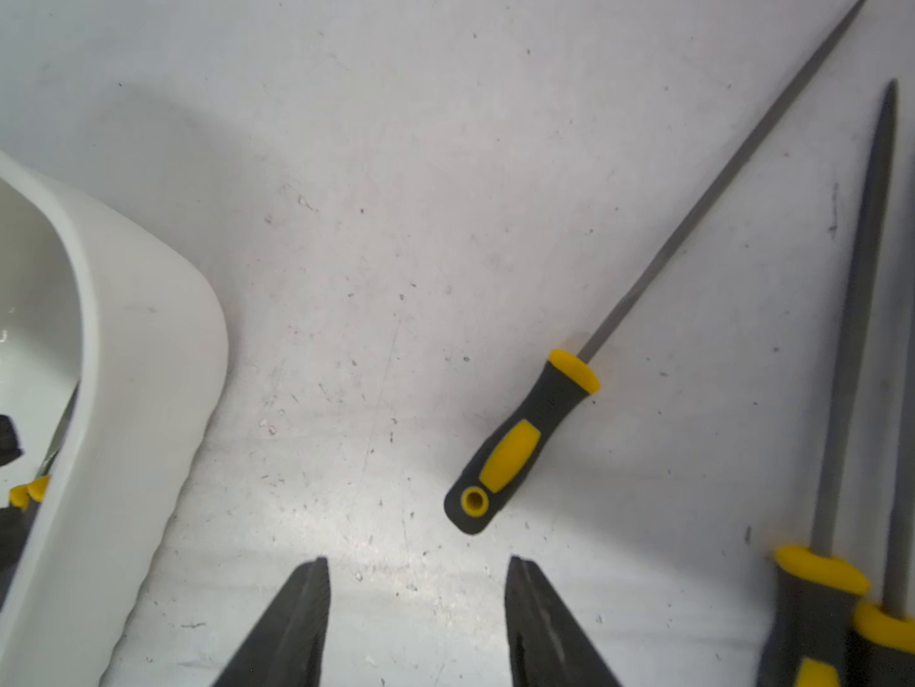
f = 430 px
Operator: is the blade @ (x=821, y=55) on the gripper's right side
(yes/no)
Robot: Yes.
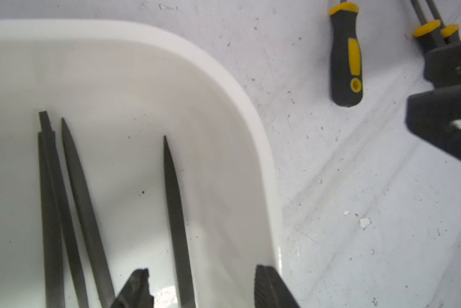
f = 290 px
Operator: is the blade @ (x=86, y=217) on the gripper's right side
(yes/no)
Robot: No.
